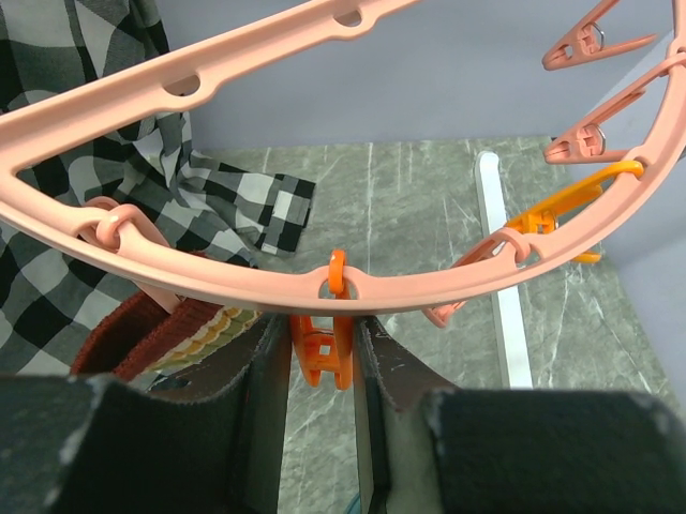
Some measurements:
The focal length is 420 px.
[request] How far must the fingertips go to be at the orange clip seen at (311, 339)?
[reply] 0.013 metres.
